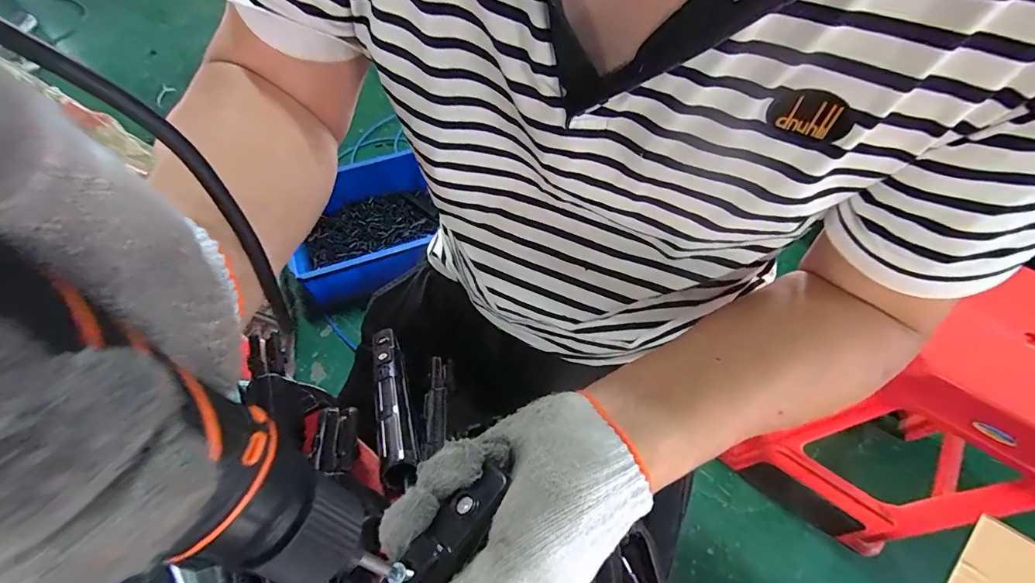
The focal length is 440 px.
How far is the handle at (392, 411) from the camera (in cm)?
39.6
